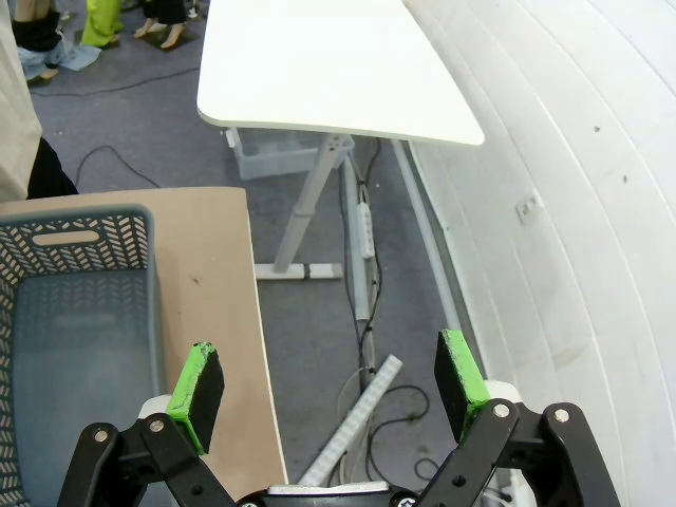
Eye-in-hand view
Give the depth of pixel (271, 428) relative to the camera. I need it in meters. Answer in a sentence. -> Pixel (271, 428) lies at roughly 0.402 m from the camera.
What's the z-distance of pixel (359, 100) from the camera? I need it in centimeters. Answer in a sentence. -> Relative to the camera, pixel (359, 100) sits at a depth of 70.4 cm.
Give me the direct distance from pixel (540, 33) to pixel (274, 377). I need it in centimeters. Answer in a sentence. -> As the crow flies, pixel (540, 33) to pixel (274, 377) is 152.9 cm.
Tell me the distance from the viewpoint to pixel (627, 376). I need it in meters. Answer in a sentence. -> Pixel (627, 376) lies at roughly 0.855 m from the camera.
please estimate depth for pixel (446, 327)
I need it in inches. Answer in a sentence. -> Pixel (446, 327) is at a depth of 63.0 in.
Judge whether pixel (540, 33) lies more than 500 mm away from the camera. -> Yep
